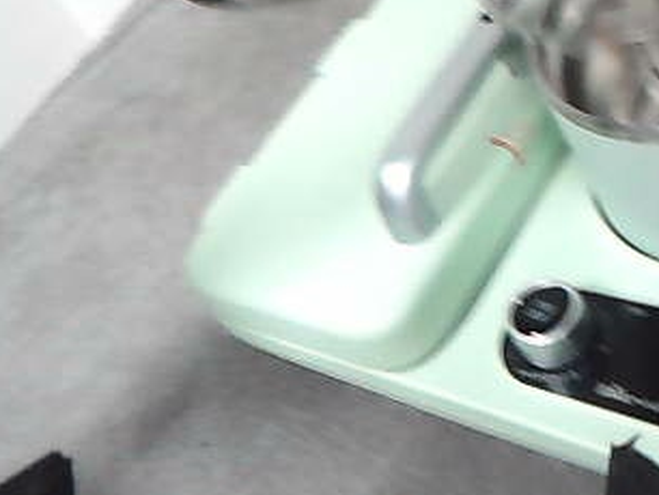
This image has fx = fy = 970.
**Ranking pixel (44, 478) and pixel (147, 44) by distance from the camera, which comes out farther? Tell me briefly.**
Pixel (147, 44), I'd say.

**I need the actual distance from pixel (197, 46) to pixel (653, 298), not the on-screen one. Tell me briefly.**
Straight line: 22.9 in.

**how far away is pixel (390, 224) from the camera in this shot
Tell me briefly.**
Around 17.3 in.

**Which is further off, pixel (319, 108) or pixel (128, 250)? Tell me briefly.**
That would be pixel (128, 250).

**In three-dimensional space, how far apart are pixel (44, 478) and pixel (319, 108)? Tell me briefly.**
17.9 in

